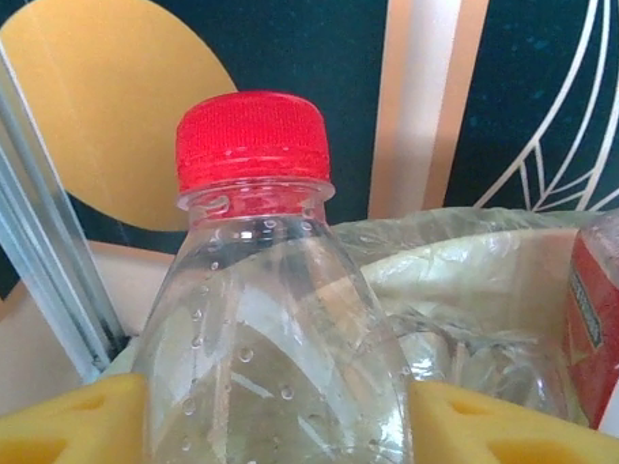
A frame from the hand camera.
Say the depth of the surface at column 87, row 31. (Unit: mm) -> about 276 mm
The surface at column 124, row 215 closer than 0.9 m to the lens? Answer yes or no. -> yes
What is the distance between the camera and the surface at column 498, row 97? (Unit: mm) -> about 258 mm
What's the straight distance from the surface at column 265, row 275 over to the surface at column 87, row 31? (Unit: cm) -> about 21.3 cm
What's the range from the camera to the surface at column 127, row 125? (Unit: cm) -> about 31.9 cm
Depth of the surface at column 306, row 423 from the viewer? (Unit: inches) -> about 4.9 in
